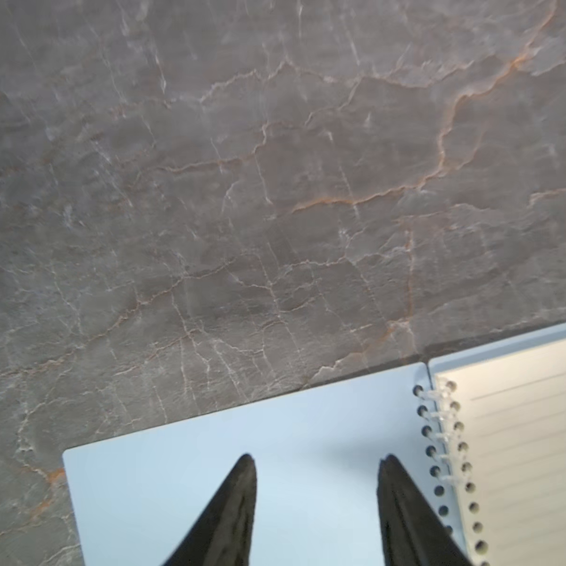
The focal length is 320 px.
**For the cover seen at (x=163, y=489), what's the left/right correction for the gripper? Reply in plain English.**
7.7 centimeters left to line up with the cover seen at (x=163, y=489).

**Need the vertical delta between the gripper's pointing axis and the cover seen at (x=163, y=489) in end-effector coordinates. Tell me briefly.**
6.5 centimeters down.

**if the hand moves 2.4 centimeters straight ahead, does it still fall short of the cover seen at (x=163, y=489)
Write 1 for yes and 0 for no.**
1

